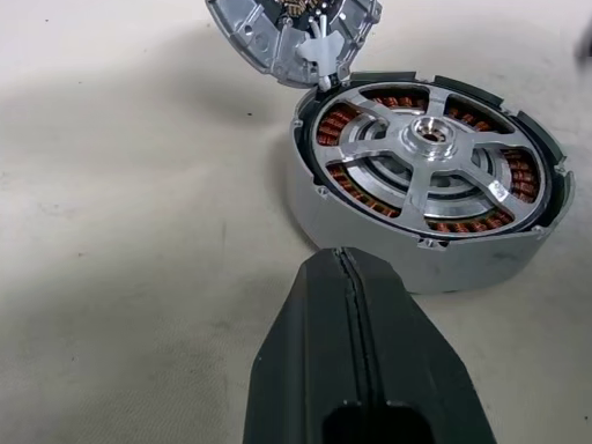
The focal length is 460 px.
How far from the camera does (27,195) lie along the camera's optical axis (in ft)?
0.514

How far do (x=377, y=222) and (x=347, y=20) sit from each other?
0.264ft

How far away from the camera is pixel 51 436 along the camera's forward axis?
0.106 meters

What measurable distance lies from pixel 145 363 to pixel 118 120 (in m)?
0.108

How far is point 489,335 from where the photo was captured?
13.4cm

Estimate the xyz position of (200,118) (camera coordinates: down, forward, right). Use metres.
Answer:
(-0.044, 0.192, -0.040)

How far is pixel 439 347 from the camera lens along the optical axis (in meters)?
0.066

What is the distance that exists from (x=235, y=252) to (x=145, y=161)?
56mm

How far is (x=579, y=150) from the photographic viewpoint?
0.205m

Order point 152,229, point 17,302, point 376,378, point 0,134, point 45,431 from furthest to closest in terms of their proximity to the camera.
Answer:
point 0,134
point 152,229
point 17,302
point 45,431
point 376,378

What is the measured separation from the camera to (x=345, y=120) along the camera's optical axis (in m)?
0.162

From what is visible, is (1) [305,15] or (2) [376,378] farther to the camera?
(1) [305,15]

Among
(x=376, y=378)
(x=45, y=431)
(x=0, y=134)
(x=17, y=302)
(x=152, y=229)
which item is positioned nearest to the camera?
(x=376, y=378)

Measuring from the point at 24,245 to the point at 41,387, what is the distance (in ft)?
0.163

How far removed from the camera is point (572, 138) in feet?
0.694

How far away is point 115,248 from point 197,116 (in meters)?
0.073

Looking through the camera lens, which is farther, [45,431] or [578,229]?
[578,229]

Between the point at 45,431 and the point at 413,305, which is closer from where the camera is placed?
the point at 413,305

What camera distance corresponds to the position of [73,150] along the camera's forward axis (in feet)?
0.568

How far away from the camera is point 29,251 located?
0.141 metres

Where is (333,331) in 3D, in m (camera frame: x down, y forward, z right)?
(0.016, 0.067, 0.005)

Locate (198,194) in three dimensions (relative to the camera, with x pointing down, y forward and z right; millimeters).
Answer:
(-10, 162, -35)

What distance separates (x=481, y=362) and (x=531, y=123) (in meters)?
0.092
